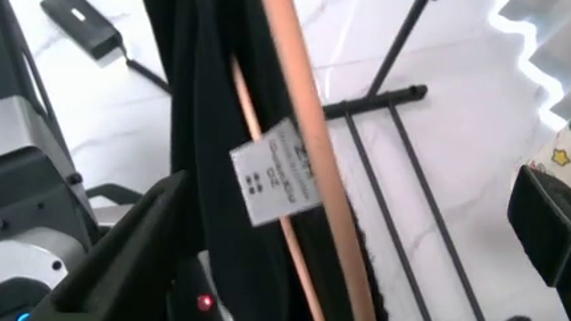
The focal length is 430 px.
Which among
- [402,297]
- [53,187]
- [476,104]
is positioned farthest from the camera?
[476,104]

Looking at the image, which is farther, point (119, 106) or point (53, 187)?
point (119, 106)

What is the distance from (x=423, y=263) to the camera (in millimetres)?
1122

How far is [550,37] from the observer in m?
1.355

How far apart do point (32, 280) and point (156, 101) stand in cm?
91.1

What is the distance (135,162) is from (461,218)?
2.974ft

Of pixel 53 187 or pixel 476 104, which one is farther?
pixel 476 104

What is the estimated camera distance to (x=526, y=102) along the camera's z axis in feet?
4.367

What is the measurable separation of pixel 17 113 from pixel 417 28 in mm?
1272

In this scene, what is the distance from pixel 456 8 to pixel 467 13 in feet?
0.132

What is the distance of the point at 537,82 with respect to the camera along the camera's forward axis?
135.9 centimetres

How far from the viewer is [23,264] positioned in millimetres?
360

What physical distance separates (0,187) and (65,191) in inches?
1.97

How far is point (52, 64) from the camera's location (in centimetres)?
123.2

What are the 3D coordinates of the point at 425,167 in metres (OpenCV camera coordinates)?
(0.409, 0.020, 1.225)

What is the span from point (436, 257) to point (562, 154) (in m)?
0.713

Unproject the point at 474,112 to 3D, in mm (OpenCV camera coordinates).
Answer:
(590, -152, 1306)

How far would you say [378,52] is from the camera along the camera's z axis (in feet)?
4.427

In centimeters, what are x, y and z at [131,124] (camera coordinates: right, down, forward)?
(-41.1, -9.6, 119.1)

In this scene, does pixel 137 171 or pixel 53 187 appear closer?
pixel 53 187

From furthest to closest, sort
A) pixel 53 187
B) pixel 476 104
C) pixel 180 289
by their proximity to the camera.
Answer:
1. pixel 476 104
2. pixel 180 289
3. pixel 53 187

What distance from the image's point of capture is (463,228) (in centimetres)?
116.9

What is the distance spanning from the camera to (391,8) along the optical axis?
1415 millimetres
